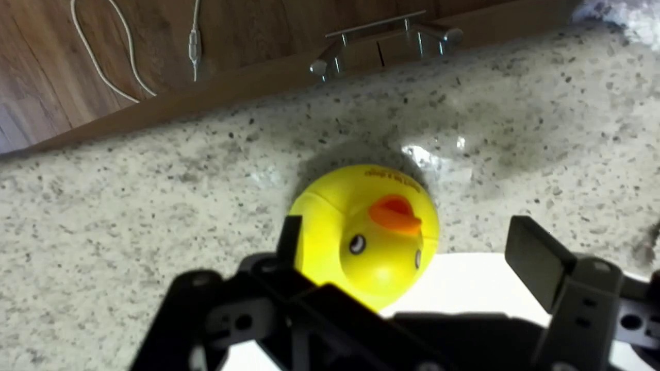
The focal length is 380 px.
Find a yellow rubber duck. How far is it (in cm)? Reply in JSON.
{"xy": [367, 243], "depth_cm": 14.7}
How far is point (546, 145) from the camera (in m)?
0.18
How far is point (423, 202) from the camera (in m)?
0.17
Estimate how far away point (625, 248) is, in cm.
19.7
